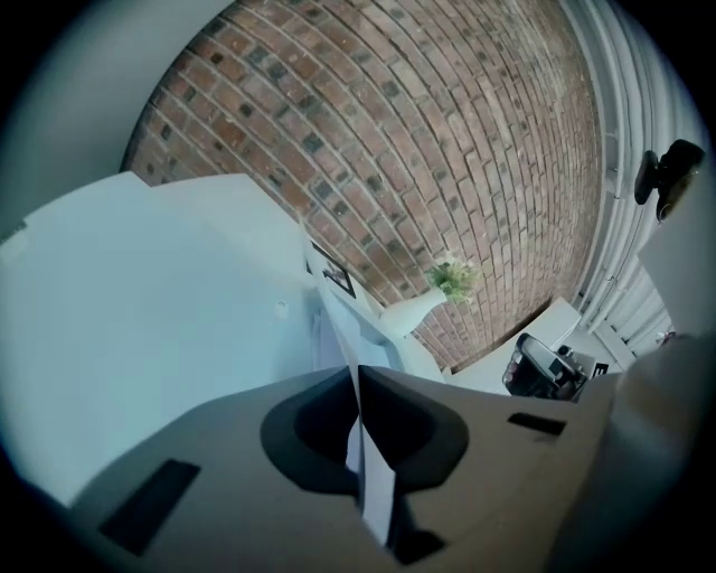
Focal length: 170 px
Point <452, 202> and point <411, 405>: which of them is farther from the lens? point <452, 202>
Depth of point <439, 288> from the viewer? (Unit: mm) No need to be exact. 467
Estimate depth: point <245, 157>. (Unit: mm) No need to be exact. 321
